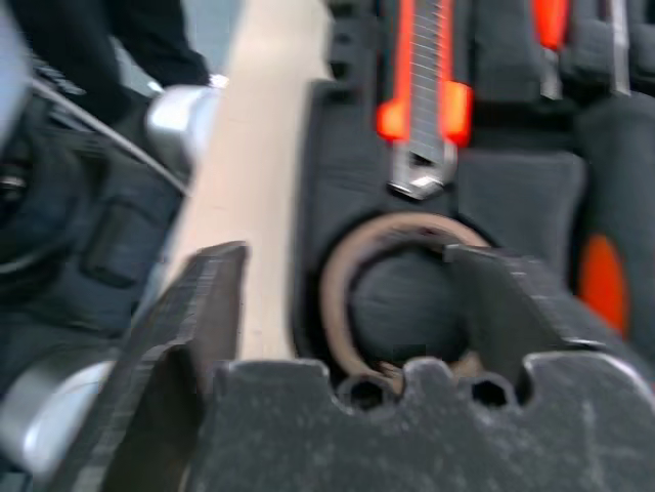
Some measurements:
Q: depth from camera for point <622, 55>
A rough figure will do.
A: about 130 mm
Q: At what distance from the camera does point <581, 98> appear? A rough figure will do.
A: about 133 mm
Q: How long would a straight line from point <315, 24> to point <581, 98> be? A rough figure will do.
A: about 126 mm
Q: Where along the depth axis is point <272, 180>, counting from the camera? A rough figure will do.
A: about 168 mm
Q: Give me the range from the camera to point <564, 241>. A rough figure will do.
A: about 115 mm
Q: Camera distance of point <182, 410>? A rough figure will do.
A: about 69 mm
